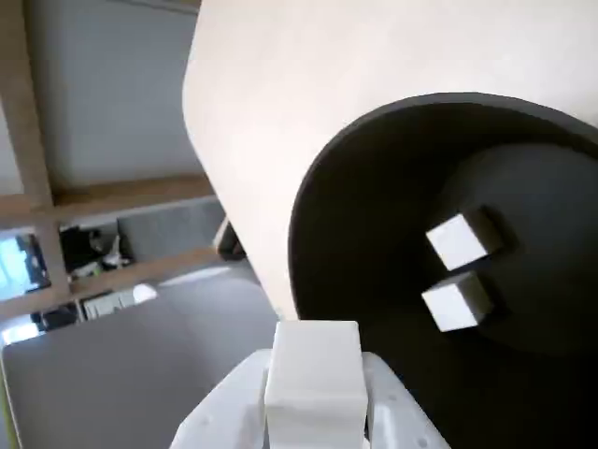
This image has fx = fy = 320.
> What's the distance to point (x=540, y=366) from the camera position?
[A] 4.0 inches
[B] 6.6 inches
B
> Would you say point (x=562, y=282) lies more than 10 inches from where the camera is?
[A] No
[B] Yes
A
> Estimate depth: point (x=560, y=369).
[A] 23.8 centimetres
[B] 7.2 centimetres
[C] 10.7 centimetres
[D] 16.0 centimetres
D
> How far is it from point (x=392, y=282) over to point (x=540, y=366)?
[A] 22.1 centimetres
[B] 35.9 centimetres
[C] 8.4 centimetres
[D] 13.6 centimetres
C
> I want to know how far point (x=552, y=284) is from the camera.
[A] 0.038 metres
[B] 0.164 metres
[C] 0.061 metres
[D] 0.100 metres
B
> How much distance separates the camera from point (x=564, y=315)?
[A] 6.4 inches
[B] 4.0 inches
A
